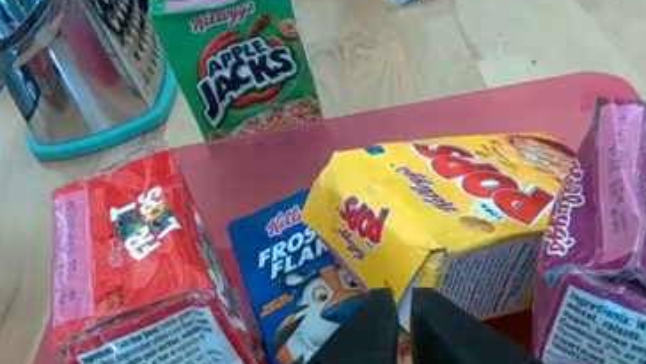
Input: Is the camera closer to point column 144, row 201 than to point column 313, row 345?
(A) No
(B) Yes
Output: B
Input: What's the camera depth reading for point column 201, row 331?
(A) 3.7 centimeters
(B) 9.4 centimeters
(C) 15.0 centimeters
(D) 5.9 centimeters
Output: C
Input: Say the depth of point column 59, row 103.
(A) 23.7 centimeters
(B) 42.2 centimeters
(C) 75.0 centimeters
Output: B
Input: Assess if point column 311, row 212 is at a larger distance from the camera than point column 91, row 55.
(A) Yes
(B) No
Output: B
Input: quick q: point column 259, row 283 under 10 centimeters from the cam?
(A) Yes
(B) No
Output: B
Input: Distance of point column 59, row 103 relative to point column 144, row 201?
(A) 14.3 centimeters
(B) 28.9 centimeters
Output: B
